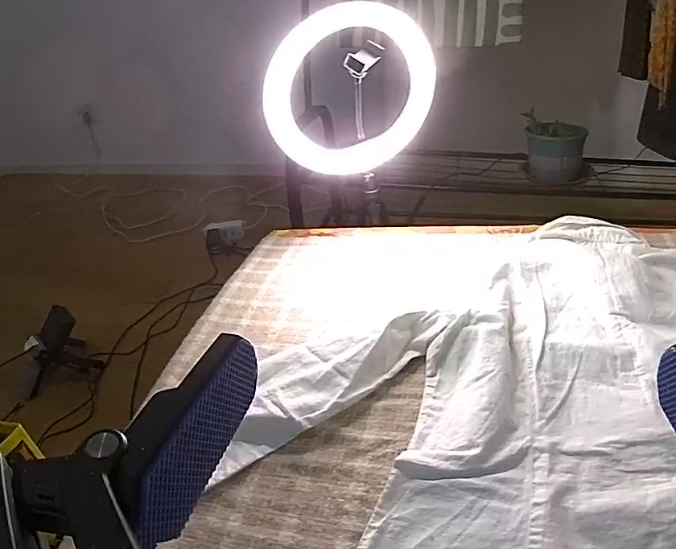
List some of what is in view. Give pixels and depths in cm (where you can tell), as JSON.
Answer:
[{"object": "checked table cover", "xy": [323, 305], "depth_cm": 64.4}, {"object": "lit ring light", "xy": [348, 88]}, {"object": "white long-sleeved shirt", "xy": [556, 402], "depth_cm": 42.9}]

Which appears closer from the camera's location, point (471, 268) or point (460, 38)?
point (471, 268)

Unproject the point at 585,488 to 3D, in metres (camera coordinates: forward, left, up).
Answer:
(0.350, -0.193, -0.186)

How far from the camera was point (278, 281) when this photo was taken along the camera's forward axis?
707mm

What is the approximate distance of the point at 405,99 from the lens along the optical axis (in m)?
0.740

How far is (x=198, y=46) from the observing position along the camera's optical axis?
1.526 meters

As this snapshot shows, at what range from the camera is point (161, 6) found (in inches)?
58.12

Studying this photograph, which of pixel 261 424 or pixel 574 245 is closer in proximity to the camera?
pixel 261 424

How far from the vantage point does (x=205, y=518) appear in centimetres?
39.8

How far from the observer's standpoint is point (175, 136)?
174.9 centimetres

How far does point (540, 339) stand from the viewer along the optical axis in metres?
0.501

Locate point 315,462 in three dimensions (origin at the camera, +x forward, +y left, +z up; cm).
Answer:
(43.9, 2.7, -17.4)

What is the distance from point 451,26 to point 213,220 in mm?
922

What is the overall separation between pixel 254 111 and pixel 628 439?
151.8cm

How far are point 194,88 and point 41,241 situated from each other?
768mm

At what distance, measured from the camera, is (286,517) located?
1.288ft

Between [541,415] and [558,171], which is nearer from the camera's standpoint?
[541,415]

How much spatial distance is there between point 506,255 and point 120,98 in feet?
5.434
